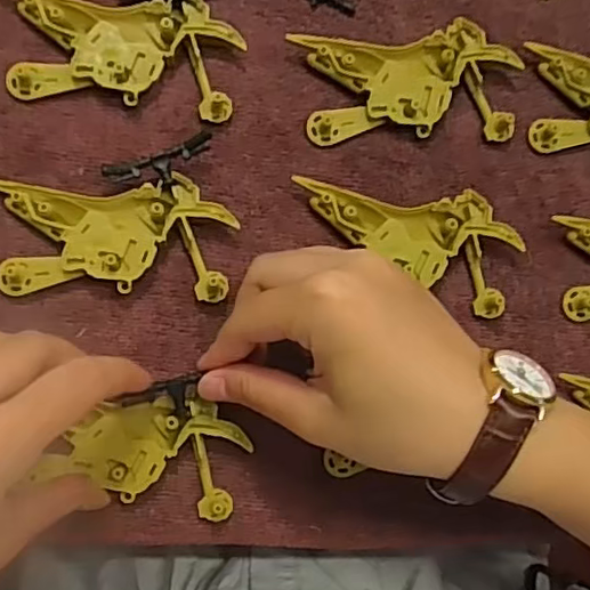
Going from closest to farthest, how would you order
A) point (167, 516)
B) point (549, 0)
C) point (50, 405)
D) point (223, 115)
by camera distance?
point (50, 405), point (167, 516), point (223, 115), point (549, 0)

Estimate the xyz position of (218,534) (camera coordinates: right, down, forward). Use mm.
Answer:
(-34, 105, 287)

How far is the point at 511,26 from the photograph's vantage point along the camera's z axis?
0.349 meters

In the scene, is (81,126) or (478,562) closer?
(81,126)

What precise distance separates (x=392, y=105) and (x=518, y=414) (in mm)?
164

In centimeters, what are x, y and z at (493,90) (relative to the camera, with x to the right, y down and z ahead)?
(9.5, -9.7, 34.3)

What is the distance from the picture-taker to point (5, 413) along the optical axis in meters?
0.208

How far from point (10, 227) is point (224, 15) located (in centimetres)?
13.6

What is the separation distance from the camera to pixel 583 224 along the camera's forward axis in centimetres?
32.8

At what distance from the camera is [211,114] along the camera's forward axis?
12.31 inches

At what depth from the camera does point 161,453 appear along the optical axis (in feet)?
0.919

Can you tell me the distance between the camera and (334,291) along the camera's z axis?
0.736ft

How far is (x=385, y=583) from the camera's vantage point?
1.198 ft

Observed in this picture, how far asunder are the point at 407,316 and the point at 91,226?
14.4 cm

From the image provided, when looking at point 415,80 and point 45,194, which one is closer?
point 45,194

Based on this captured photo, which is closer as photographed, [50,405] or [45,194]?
[50,405]

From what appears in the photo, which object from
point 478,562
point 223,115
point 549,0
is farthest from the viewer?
point 478,562

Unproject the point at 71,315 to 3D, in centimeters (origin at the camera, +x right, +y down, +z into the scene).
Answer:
(-9.8, 0.9, 29.2)

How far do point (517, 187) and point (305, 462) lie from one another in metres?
0.166

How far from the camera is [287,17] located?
329mm

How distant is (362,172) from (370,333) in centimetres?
12.4

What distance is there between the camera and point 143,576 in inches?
13.90

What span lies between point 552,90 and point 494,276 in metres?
0.095
